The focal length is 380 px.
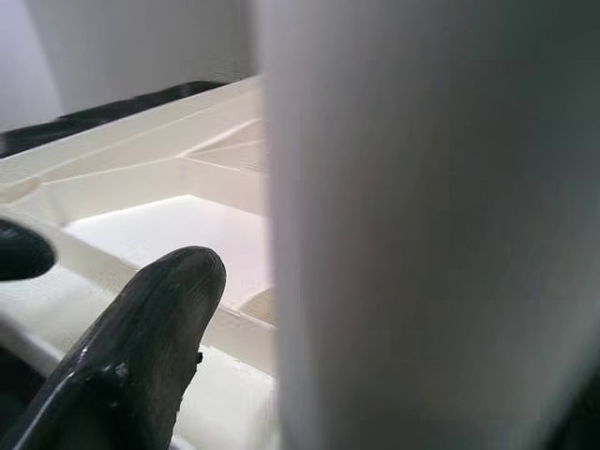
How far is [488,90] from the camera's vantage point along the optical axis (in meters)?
0.069

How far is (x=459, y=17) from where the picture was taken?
6.9cm

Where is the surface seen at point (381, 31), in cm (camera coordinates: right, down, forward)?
(1.7, -3.9, 7.9)

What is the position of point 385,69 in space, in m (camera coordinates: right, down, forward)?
(0.018, -0.031, 0.079)

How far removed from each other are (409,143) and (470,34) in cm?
2.2

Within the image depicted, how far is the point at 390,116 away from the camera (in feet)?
0.263

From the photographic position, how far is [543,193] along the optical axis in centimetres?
7.3

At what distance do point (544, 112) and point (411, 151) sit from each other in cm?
2.4

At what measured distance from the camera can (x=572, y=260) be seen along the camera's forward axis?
8.1 centimetres

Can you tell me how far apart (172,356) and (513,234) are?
69 mm

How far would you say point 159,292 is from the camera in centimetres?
7.0

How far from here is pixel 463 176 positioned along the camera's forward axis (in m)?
0.074

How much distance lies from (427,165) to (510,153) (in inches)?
0.59

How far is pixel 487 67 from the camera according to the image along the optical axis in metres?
0.068

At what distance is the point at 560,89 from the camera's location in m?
0.068

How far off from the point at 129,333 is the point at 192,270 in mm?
19

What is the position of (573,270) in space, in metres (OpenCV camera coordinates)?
(0.059, 0.011, 0.082)
